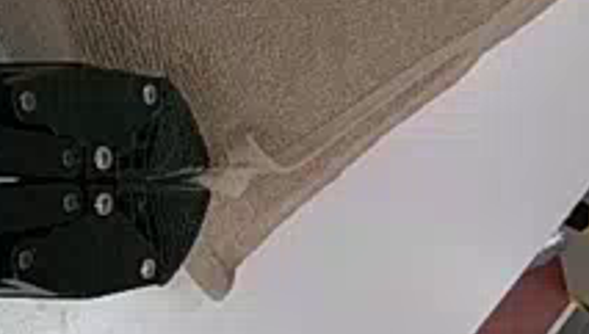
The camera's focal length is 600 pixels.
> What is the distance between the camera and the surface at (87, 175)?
~6.9 inches
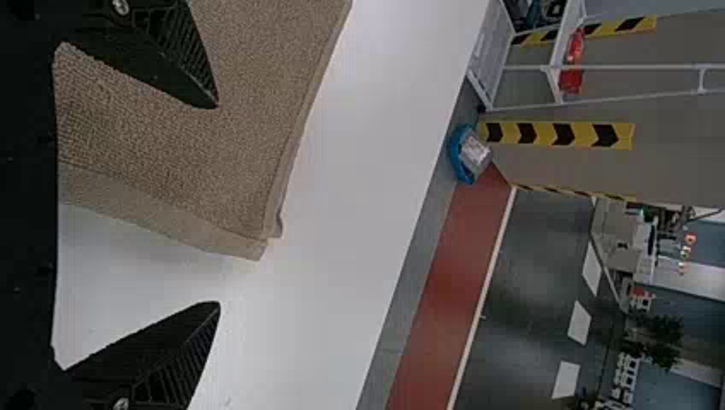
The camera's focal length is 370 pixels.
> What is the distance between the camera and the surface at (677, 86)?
~66.9 inches
